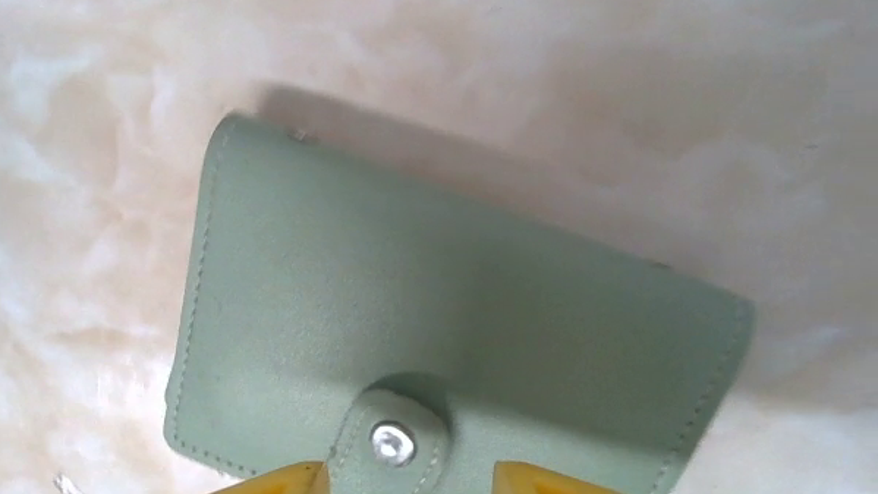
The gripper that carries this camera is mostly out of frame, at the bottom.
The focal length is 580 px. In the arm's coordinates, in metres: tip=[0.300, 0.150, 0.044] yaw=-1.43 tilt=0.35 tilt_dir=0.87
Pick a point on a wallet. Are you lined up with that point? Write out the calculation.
Wallet: pixel (384, 324)
Going straight down, the gripper lands at: (434, 438)
Error right in the image: about -0.010 m
Error up in the image: about 0.022 m
Image right, in the arm's axes = (cos(yaw), sin(yaw)) = (cos(-1.43), sin(-1.43)) = (0.140, -0.990)
Image up, in the arm's axes = (-sin(yaw), cos(yaw)) = (0.990, 0.140)
Move = error right * image right + error up * image up = -0.010 * (0.140, -0.990) + 0.022 * (0.990, 0.140) = (0.020, 0.013) m
Target = tip + move = (0.300, 0.150) + (0.020, 0.013) = (0.320, 0.163) m
Distance to move = sqrt(0.020^2 + 0.013^2) = 0.024 m
Lined up (within 0.02 m)? 0.024 >= 0.02, so no
